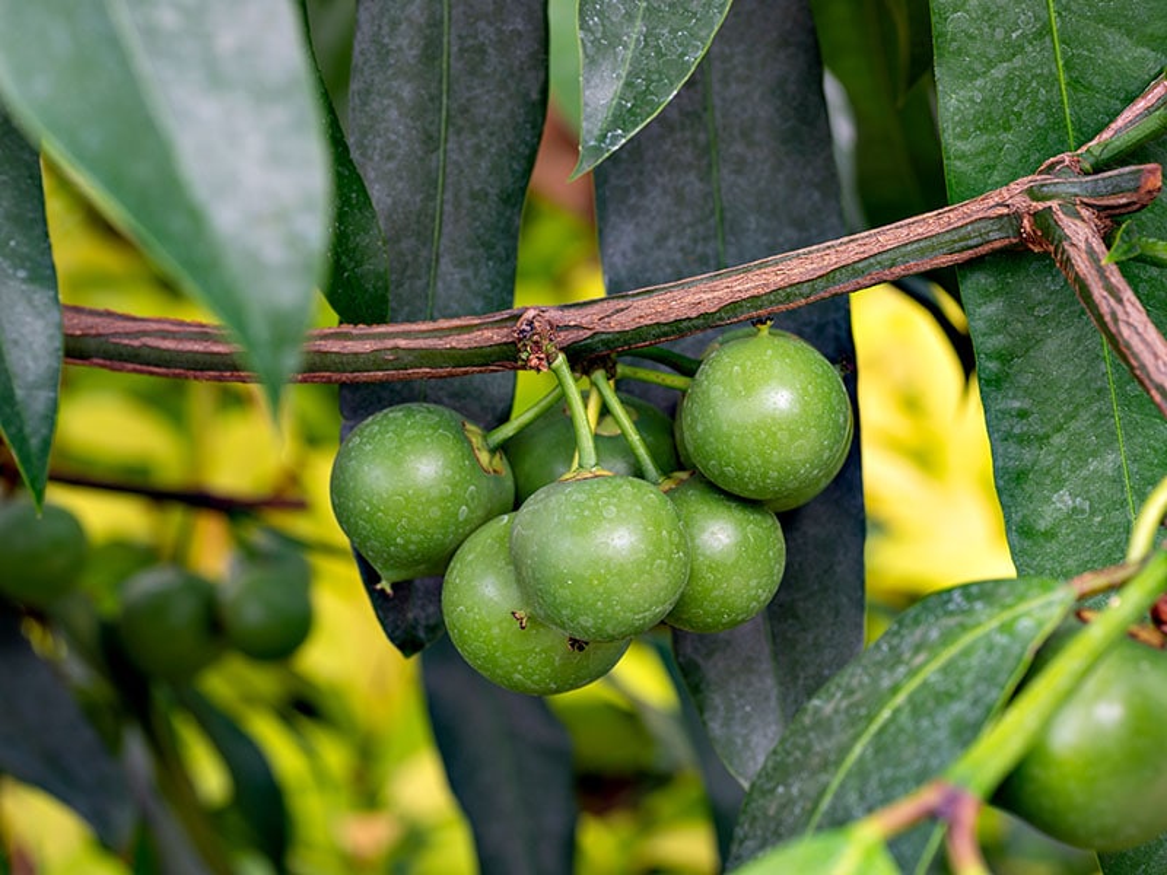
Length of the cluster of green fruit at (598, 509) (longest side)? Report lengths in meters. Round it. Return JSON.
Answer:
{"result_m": 0.07}
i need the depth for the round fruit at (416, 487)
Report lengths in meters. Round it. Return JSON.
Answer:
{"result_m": 0.29}
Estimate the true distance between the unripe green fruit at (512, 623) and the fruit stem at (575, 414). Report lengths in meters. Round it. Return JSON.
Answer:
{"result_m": 0.03}
